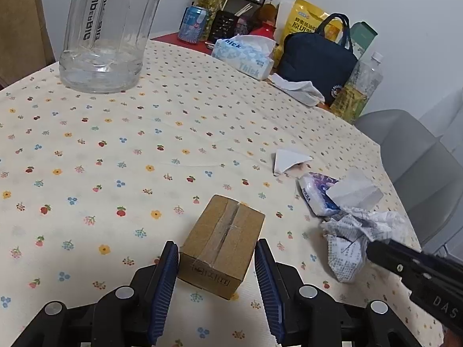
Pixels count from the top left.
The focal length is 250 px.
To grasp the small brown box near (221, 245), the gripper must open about 3.2 centimetres.
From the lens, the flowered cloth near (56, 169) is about 16.6 centimetres away.
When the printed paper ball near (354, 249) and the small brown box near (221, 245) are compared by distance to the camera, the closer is the small brown box.
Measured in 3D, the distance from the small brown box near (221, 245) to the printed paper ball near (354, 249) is 14.0 centimetres.
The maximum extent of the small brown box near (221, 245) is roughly 5.1 centimetres.
